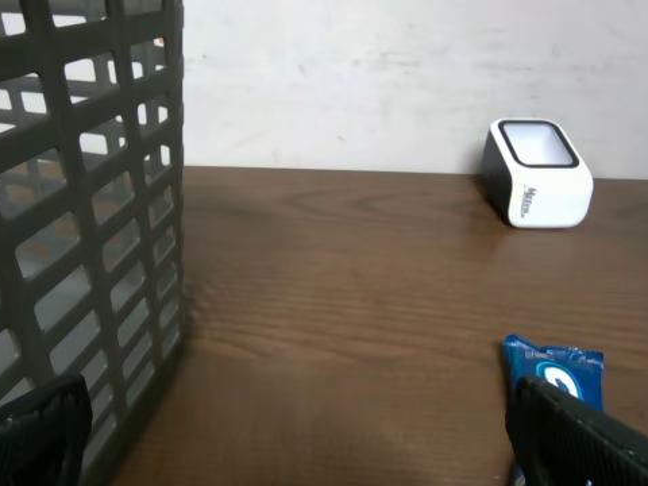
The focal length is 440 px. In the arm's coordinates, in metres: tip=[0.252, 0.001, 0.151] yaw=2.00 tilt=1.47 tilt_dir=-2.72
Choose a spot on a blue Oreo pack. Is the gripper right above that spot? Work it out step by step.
Blue Oreo pack: pixel (570, 366)
Going straight down, the gripper lands: below the image
Error right in the image ~ 0.183 m
Error up in the image ~ 0.135 m
Image right, in the arm's axes = (cos(yaw), sin(yaw)) = (cos(2.00), sin(2.00)) = (-0.416, 0.909)
Image up, in the arm's axes = (-sin(yaw), cos(yaw)) = (-0.909, -0.416)
Move = error right * image right + error up * image up = 0.183 * (-0.416, 0.909) + 0.135 * (-0.909, -0.416) = (-0.199, 0.110) m
New position = tip + move = (0.252, 0.001) + (-0.199, 0.110) = (0.053, 0.111) m
Length of the move = sqrt((-0.199)**2 + 0.110**2) = 0.227 m
Lined up (within 0.02 m)? 0.227 >= 0.02, so no
